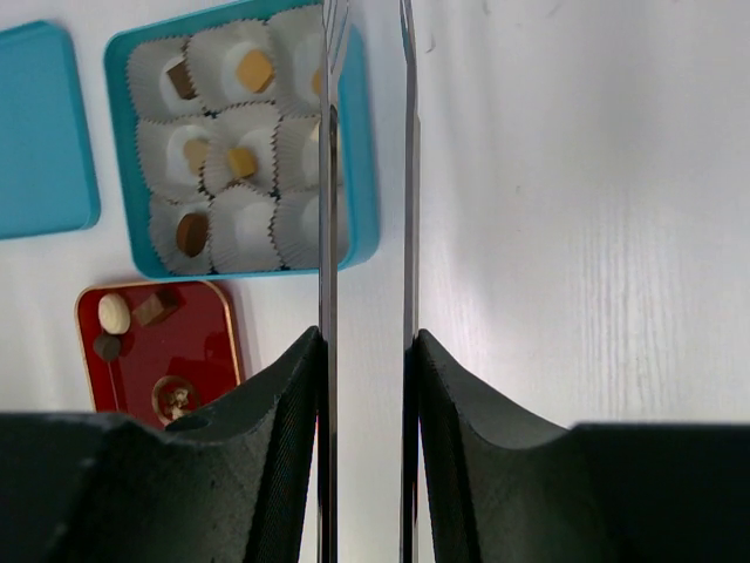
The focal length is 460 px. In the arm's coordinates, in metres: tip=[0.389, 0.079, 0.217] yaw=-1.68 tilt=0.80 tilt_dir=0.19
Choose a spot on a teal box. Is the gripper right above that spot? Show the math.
Teal box: at (360, 182)
Going straight down, the gripper lands at: (451, 275)
Gap right in the image ≈ -0.058 m
Gap up in the image ≈ 0.065 m
Image right, in the arm's axes = (cos(yaw), sin(yaw)) = (cos(-1.68), sin(-1.68)) = (-0.109, -0.994)
Image up, in the arm's axes = (-sin(yaw), cos(yaw)) = (0.994, -0.109)
Move = gap right * image right + gap up * image up = -0.058 * (-0.109, -0.994) + 0.065 * (0.994, -0.109) = (0.071, 0.051) m
Target = tip + move = (0.389, 0.079) + (0.071, 0.051) = (0.460, 0.130) m
Length of the move = sqrt(0.071^2 + 0.051^2) = 0.087 m
Lined up (within 0.02 m)? 0.087 >= 0.02, so no
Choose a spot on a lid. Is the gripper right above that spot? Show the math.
Lid: at (48, 184)
Going straight down, the gripper lands at: (451, 275)
Gap right in the image ≈ -0.385 m
Gap up in the image ≈ 0.072 m
Image right, in the arm's axes = (cos(yaw), sin(yaw)) = (cos(-1.68), sin(-1.68)) = (-0.109, -0.994)
Image up, in the arm's axes = (-sin(yaw), cos(yaw)) = (0.994, -0.109)
Move = gap right * image right + gap up * image up = -0.385 * (-0.109, -0.994) + 0.072 * (0.994, -0.109) = (0.114, 0.375) m
Target = tip + move = (0.389, 0.079) + (0.114, 0.375) = (0.503, 0.454) m
Length of the move = sqrt(0.114^2 + 0.375^2) = 0.392 m
Lined up (within 0.02 m)? 0.392 >= 0.02, so no
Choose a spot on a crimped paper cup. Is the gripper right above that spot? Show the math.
Crimped paper cup: at (157, 102)
Going straight down, the gripper lands at: (451, 275)
Gap right in the image ≈ -0.241 m
Gap up in the image ≈ 0.135 m
Image right, in the arm's axes = (cos(yaw), sin(yaw)) = (cos(-1.68), sin(-1.68)) = (-0.109, -0.994)
Image up, in the arm's axes = (-sin(yaw), cos(yaw)) = (0.994, -0.109)
Move = gap right * image right + gap up * image up = -0.241 * (-0.109, -0.994) + 0.135 * (0.994, -0.109) = (0.160, 0.225) m
Target = tip + move = (0.389, 0.079) + (0.160, 0.225) = (0.549, 0.304) m
Length of the move = sqrt(0.160^2 + 0.225^2) = 0.276 m
Lined up (within 0.02 m)? 0.276 >= 0.02, so no
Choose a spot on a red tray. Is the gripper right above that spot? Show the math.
Red tray: at (178, 364)
Going straight down, the gripper lands at: (451, 275)
Gap right in the image ≈ -0.249 m
Gap up in the image ≈ -0.093 m
Image right, in the arm's axes = (cos(yaw), sin(yaw)) = (cos(-1.68), sin(-1.68)) = (-0.109, -0.994)
Image up, in the arm's axes = (-sin(yaw), cos(yaw)) = (0.994, -0.109)
Move = gap right * image right + gap up * image up = -0.249 * (-0.109, -0.994) + (-0.093) * (0.994, -0.109) = (-0.065, 0.258) m
Target = tip + move = (0.389, 0.079) + (-0.065, 0.258) = (0.324, 0.337) m
Length of the move = sqrt((-0.065)^2 + 0.258^2) = 0.266 m
Lined up (within 0.02 m)? 0.266 >= 0.02, so no
